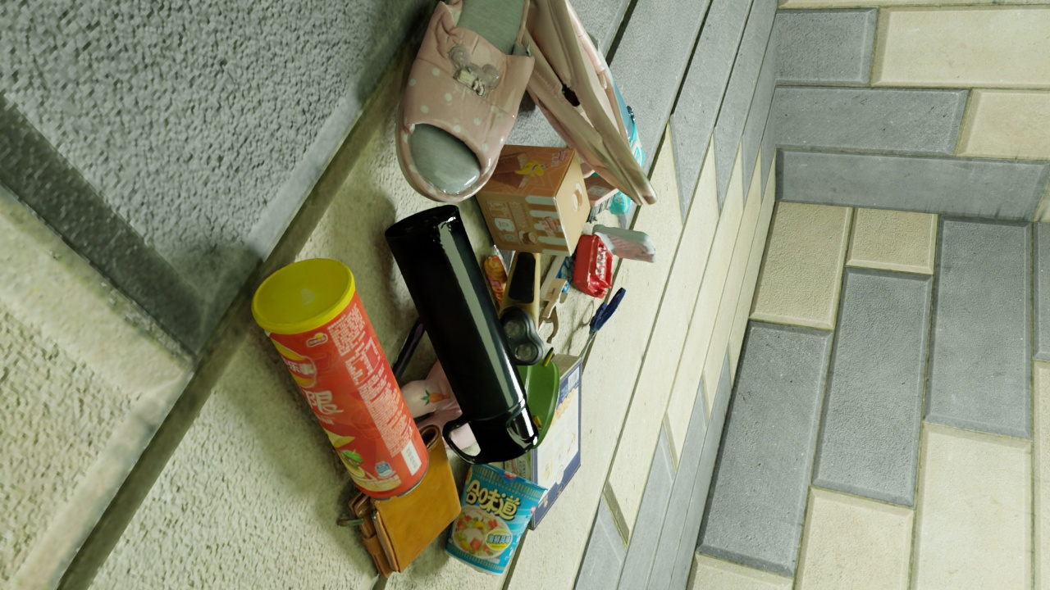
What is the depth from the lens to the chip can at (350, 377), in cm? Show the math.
Edges: (287, 264), (388, 498)
Physical span parallel to the image plane ≈ 19.9 cm
Apparent span = √((388 − 287)² + (498 − 264)²) = 255 px
Focal length ≈ 750 px
Distance = focal length × physical span ÷ apparent span = 750 × 19.9 ÷ 255 = 58.5 cm
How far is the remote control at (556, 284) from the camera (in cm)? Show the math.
Edges: (569, 255), (541, 322)
Physical span parallel to the image plane ≈ 9.9 cm
Apparent span = √((569 − 541)² + (322 − 255)²) = 73 px
Distance = focal length × physical span ÷ apparent span = 750 × 9.9 ÷ 73 = 101.7 cm
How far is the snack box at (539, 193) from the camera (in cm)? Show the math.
Edges: (476, 199), (588, 199)
Physical span parallel to the image plane ≈ 12.4 cm
Apparent span = 588 − 476 = 112 px
Distance = focal length × physical span ÷ apparent span = 750 × 12.4 ÷ 112 = 83.0 cm
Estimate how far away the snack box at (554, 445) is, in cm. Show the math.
Edges: (572, 355), (533, 527)
Physical span parallel to the image plane ≈ 24.3 cm
Apparent span = √((572 − 533)² + (527 − 355)²) = 176 px
Distance = focal length × physical span ÷ apparent span = 750 × 24.3 ÷ 176 = 103.6 cm
